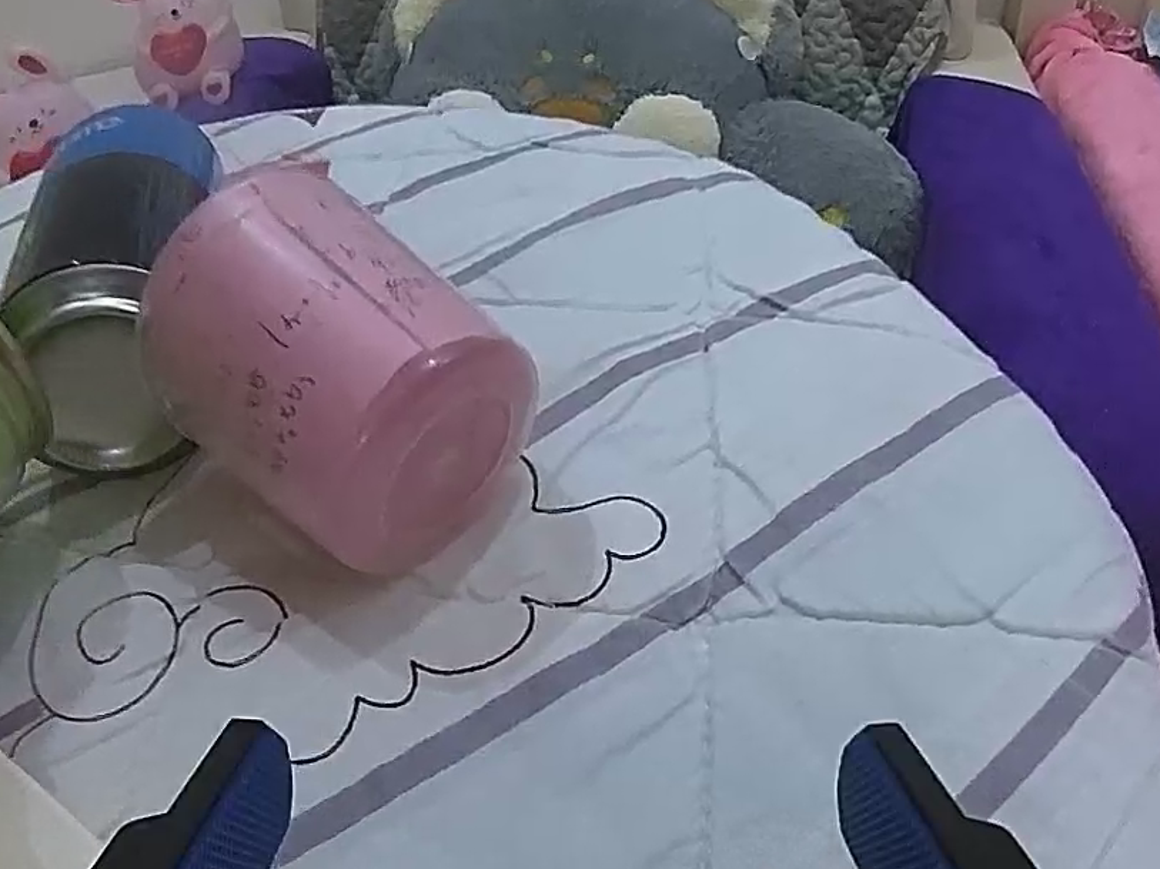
**For an observer opposite the camera and looking at it, does the pink cup appear to the right of the grey plush bear?
[1] yes
[2] no**
[1]

**Pulled directly away from the camera, would the pink cup lead the way ahead of the grey plush bear?
[1] no
[2] yes**
[1]

**Which way, left or right in the camera view, would the grey plush bear need to slide to close the horizontal gap with the pink cup?
[1] right
[2] left**
[2]

**Which of the grey plush bear or the pink cup would a ball rolled straight from the camera at constant speed take longer to hit, if aimed at each in turn?
[1] the grey plush bear
[2] the pink cup**
[1]

